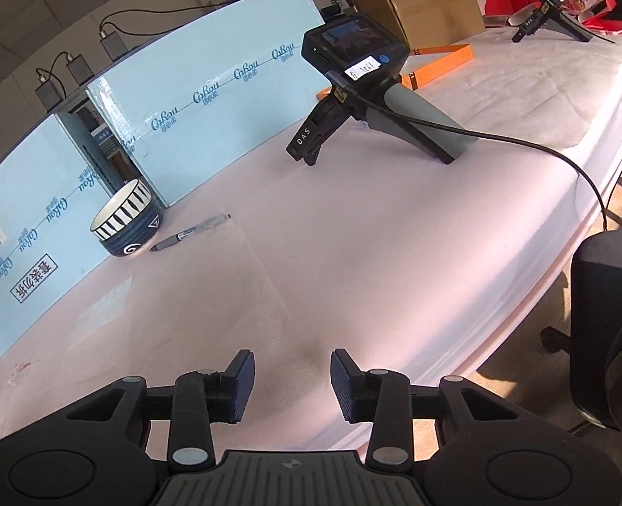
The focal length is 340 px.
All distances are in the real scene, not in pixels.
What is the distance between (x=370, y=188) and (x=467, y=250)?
0.430 feet

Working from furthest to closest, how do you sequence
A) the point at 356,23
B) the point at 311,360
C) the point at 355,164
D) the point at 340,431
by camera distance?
1. the point at 355,164
2. the point at 356,23
3. the point at 311,360
4. the point at 340,431

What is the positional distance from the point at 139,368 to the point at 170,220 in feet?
1.05

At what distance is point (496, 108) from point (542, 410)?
752 mm

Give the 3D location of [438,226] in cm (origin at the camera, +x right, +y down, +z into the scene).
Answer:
(9.3, -2.0, 23.5)

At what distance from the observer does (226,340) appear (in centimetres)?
23.6

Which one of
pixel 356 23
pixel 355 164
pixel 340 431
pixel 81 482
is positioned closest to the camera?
pixel 81 482

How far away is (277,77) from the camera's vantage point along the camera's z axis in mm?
603

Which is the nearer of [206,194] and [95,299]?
[95,299]

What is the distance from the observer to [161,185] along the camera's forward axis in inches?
22.19

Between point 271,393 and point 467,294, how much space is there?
0.13 metres

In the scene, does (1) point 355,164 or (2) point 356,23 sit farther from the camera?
(1) point 355,164

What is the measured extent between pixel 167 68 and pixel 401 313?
559 millimetres

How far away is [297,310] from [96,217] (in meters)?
0.44

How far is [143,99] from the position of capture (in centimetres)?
49.5

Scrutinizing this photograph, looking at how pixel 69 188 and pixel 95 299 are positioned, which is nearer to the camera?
pixel 95 299

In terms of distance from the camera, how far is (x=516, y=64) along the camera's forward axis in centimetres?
45.3

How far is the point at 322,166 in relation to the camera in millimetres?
406

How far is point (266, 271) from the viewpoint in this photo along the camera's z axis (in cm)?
28.3

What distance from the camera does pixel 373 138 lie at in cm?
41.1

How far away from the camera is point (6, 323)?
48.6cm

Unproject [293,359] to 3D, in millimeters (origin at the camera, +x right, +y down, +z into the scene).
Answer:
(-10, 64, 199)

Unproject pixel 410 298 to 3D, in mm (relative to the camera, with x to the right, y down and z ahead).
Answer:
(60, 26, 198)
